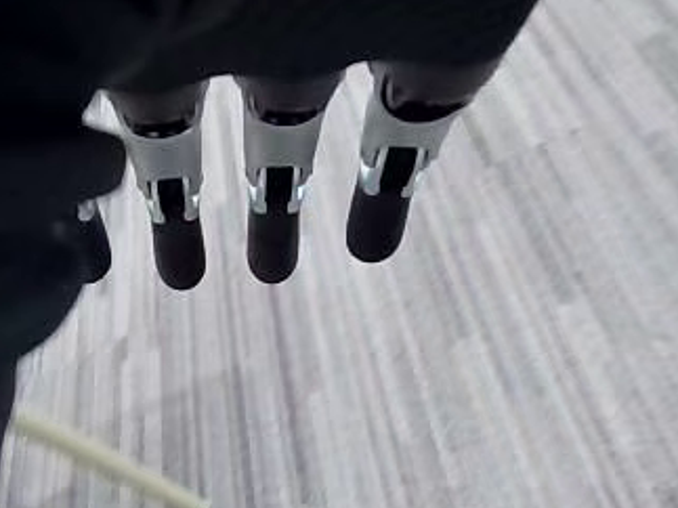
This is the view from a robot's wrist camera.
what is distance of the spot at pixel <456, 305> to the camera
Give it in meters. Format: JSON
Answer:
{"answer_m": 0.786}
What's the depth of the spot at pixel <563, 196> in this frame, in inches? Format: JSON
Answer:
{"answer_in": 32.3}
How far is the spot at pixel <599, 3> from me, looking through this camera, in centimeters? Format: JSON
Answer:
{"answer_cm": 97.2}
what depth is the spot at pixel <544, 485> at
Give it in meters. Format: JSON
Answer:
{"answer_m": 0.639}
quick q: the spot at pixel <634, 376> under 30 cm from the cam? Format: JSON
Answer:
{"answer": false}
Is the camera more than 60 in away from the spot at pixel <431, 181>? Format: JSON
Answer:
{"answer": false}
